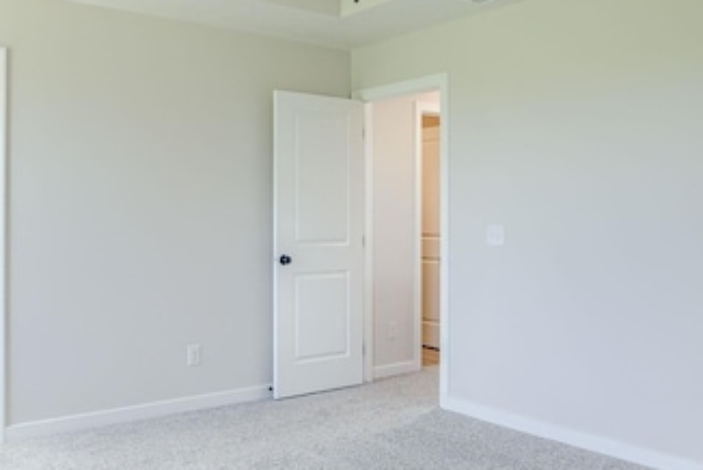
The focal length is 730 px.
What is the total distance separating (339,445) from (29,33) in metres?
2.78

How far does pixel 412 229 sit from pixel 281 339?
1.73 metres

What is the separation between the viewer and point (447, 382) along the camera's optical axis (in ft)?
15.5

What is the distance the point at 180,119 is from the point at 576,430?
2.89m

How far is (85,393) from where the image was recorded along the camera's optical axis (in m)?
4.03

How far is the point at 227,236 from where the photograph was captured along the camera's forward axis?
4.69 meters

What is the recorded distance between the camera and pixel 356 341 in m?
5.32

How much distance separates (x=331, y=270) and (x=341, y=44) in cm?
159

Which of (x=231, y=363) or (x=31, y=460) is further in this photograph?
(x=231, y=363)

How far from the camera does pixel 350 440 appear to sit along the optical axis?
3.98 meters

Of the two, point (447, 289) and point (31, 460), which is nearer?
point (31, 460)

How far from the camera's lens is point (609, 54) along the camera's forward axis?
155 inches

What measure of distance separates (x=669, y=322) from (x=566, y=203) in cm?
81

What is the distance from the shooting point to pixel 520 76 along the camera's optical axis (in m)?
4.33

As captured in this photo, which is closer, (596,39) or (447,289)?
(596,39)

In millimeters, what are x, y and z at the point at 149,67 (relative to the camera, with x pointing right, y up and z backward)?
(-1214, 1000, -4319)

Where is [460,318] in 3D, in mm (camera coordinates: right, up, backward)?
(660, -521, -4655)

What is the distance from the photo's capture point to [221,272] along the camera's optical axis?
4.65 metres

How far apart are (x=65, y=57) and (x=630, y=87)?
9.77 feet

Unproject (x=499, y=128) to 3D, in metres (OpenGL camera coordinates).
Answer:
(0.84, 0.62, -4.45)

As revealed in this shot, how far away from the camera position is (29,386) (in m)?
3.82
